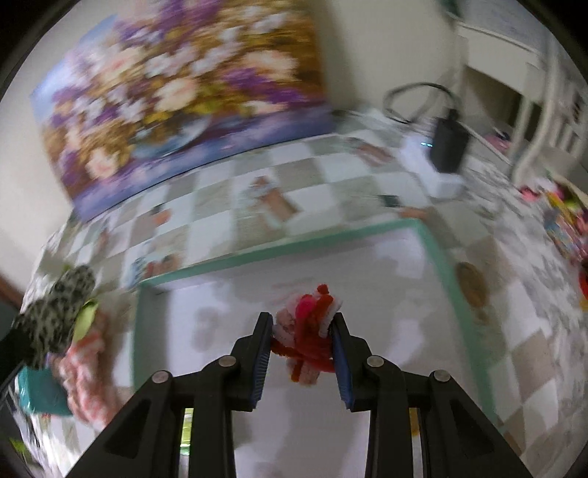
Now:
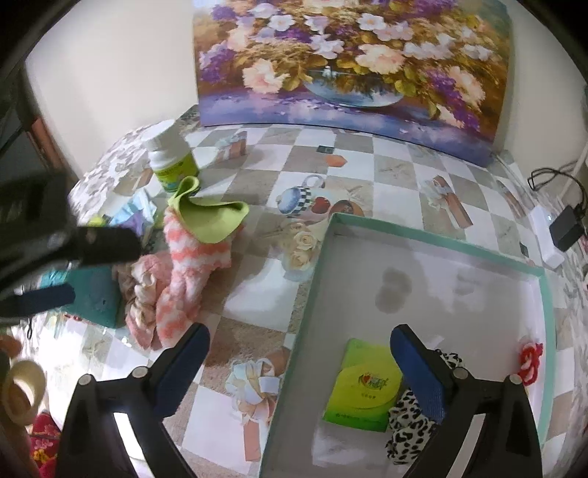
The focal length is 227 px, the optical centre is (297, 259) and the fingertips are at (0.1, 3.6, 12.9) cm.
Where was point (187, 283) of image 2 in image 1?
[84, 370]
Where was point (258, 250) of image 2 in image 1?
[119, 328]
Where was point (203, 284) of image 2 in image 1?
[96, 366]
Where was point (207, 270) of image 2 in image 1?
[89, 357]
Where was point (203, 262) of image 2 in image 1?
[83, 353]
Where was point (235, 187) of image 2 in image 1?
[102, 279]
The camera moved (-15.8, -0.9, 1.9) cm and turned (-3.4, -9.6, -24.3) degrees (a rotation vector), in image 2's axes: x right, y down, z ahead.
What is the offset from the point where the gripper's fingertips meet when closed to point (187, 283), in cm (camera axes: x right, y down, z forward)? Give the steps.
Match in image 1: (84, 370)
Lens distortion: too large to triangulate
Depth by eye ≈ 17.6 cm
Right of the camera ≈ -9.4 cm
Down from the camera ≈ 2.0 cm
From the fingertips = (right, down, depth) − fingertips = (-9.4, 2.0, 17.6) − (0.1, 3.6, 12.9) = (-9.5, -1.6, 4.7) cm
Between the fingers? no
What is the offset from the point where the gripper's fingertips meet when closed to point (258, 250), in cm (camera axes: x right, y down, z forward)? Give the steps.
Match in image 1: (119, 328)
Lens distortion: too large to triangulate
Depth by eye ≈ 22.4 cm
Right of the camera = (x − centre x) × depth ÷ focal length = (258 − 297) × 22.4 ÷ 227 = -3.8 cm
Down from the camera = (y − centre y) × depth ÷ focal length = (250 − 259) × 22.4 ÷ 227 = -0.9 cm
From the fingertips = (right, down, depth) − fingertips = (-3.8, -0.9, 22.4) − (0.1, 3.6, 12.9) = (-3.9, -4.5, 9.5) cm
Between the fingers? no
